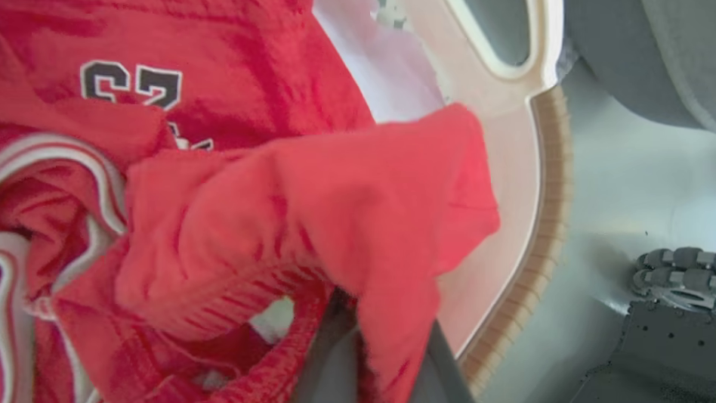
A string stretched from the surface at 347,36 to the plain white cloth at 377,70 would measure 0.8 inches.
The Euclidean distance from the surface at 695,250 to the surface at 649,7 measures 9.7 inches.
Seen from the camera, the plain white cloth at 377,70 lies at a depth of 7.2 inches.
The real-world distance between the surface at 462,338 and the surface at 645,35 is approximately 10.0 inches.
